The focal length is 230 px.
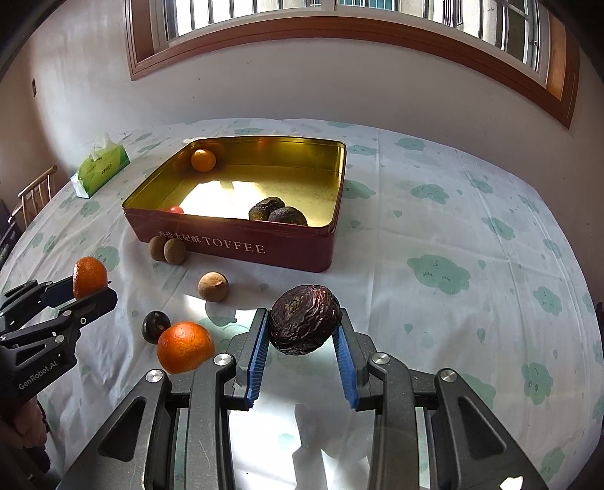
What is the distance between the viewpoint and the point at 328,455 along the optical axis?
107mm

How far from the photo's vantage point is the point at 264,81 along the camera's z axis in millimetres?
518

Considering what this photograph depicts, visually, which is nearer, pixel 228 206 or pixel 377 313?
pixel 377 313

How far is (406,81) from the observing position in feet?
1.359

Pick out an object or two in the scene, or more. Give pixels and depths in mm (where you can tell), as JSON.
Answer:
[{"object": "small red fruit", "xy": [174, 209]}, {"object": "dark wrinkled passion fruit", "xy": [305, 320], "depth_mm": 101}, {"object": "cloud-print cloth", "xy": [471, 245], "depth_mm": 221}, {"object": "tin", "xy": [241, 245], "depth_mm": 195}, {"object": "wooden chair", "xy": [32, 196]}]

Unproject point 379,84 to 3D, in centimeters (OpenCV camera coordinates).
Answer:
(19.8, -43.2, 44.7)

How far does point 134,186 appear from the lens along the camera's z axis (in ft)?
1.058

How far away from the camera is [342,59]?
0.423 metres

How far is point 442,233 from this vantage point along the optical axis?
234mm

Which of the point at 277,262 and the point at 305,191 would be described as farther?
the point at 305,191

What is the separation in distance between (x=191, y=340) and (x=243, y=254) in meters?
0.096

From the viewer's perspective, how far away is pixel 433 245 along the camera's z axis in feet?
0.728

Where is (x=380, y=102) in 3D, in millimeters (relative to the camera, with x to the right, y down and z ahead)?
(206, -396, 481)

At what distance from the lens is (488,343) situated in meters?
0.146

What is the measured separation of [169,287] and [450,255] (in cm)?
28.6

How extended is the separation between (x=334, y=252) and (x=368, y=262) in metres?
0.033

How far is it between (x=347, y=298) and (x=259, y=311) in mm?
94

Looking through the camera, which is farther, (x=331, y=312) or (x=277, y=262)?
(x=277, y=262)
